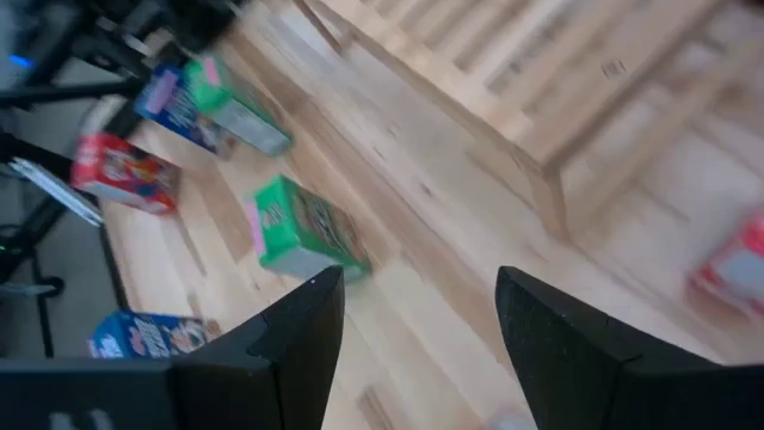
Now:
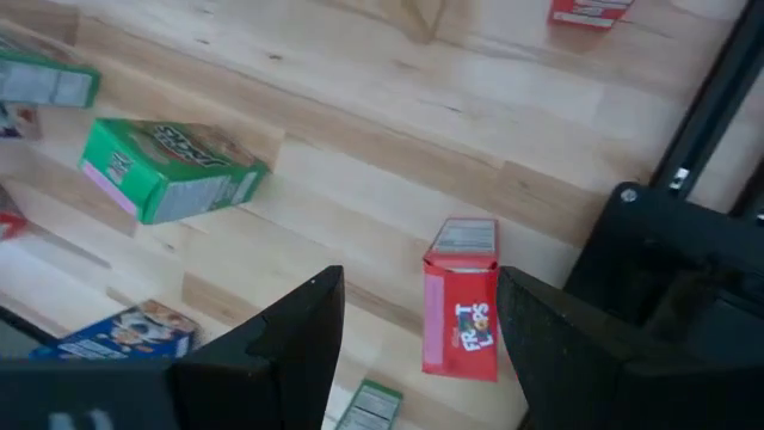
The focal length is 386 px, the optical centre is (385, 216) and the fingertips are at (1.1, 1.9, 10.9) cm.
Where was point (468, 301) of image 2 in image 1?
out of view
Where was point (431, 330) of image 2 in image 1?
out of view
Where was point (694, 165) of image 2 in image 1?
out of view
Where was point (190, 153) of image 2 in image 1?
[324, 229]
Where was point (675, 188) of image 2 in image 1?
out of view
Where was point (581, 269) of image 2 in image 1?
out of view
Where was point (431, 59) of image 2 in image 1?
[559, 257]
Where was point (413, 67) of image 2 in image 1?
[540, 255]
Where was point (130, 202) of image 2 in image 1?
[263, 245]
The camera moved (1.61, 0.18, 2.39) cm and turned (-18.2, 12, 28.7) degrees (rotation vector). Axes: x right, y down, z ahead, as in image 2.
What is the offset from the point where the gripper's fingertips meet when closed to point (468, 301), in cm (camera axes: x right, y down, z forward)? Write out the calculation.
In image 1: out of view, so can't triangulate
Estimated depth ~ 20.8 cm
Right of the camera = (x - centre x) * depth / focal length = (468 - 385) * 20.8 / 386 = 4.5 cm
Down from the camera = (y - centre y) * depth / focal length = (301 - 216) * 20.8 / 386 = 4.6 cm
Offset = (right, down, depth) - fingertips = (4.5, 4.6, 20.8) - (1.1, 1.9, 10.9) = (3.4, 2.7, 9.9) cm
Would closing now pinch that exact spot? no
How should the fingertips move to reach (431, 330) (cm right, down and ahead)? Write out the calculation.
In image 1: out of view, so can't triangulate
Estimated depth ~ 21.8 cm
Right of the camera = (x - centre x) * depth / focal length = (431 - 385) * 21.8 / 386 = 2.6 cm
Down from the camera = (y - centre y) * depth / focal length = (330 - 216) * 21.8 / 386 = 6.4 cm
Offset = (right, down, depth) - fingertips = (2.6, 6.4, 21.8) - (1.1, 1.9, 10.9) = (1.5, 4.5, 10.9) cm
Would closing now pinch that exact spot? no
